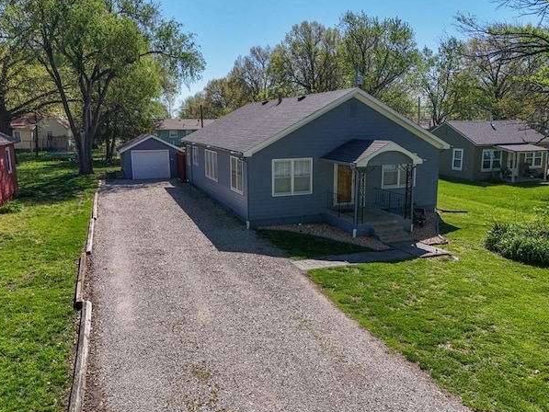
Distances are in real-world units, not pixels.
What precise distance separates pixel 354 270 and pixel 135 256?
19.9 feet

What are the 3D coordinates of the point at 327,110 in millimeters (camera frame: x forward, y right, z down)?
(15492, 1917, -3427)

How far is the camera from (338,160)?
1483 centimetres

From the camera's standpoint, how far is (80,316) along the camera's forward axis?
8274 millimetres

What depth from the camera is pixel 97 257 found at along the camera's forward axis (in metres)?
12.0

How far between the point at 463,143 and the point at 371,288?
23.3 m

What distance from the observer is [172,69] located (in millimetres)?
29812

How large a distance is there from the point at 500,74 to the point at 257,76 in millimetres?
29901

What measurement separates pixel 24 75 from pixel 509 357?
32851 millimetres

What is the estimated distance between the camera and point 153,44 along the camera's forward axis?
28893mm

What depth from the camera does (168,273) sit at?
10.8m

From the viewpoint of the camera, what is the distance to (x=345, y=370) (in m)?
6.76

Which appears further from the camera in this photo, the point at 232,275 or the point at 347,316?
the point at 232,275

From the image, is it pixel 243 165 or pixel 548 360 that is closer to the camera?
pixel 548 360

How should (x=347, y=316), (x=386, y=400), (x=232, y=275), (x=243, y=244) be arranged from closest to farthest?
(x=386, y=400)
(x=347, y=316)
(x=232, y=275)
(x=243, y=244)

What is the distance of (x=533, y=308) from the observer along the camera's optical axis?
29.9ft

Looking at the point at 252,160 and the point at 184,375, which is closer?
the point at 184,375

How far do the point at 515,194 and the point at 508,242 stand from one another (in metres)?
12.4

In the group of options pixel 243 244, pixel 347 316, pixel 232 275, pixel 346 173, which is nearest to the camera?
pixel 347 316

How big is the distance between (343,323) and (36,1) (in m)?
24.8

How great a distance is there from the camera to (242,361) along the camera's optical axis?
6915 millimetres

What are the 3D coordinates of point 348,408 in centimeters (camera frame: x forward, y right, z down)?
(586, 100, 273)

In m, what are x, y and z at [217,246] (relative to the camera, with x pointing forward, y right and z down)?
(13.16, -1.74, 1.25)
